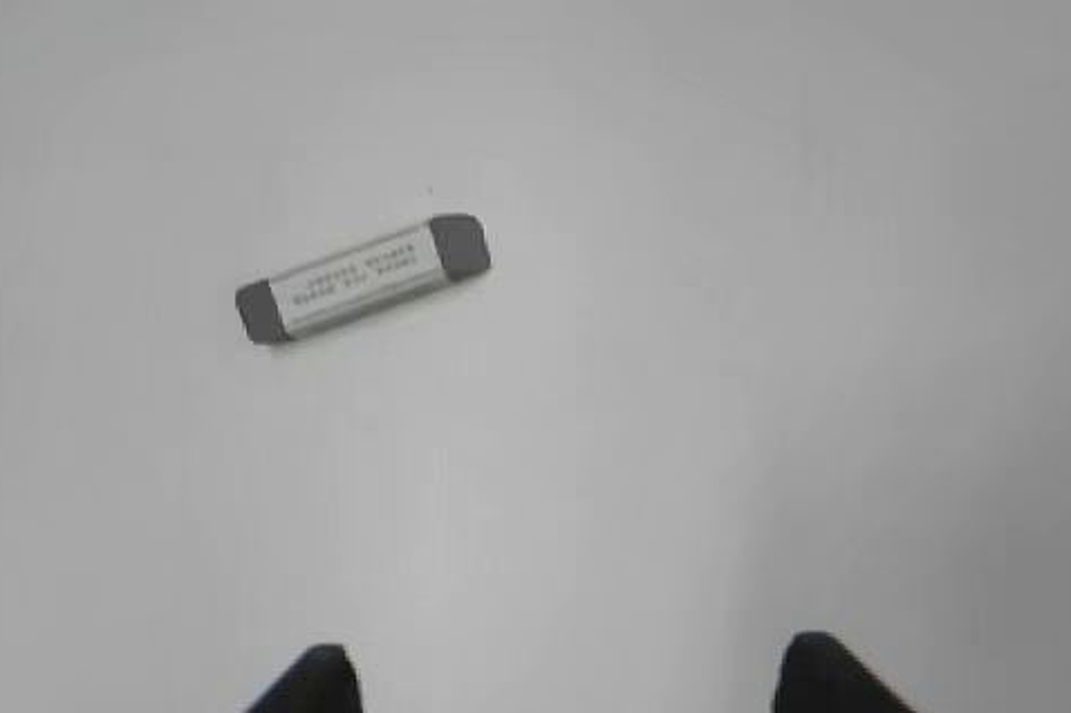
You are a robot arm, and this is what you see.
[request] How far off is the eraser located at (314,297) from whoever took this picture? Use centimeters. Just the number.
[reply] 27
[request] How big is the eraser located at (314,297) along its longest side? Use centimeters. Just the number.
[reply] 6
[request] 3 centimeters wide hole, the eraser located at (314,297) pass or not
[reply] Yes.
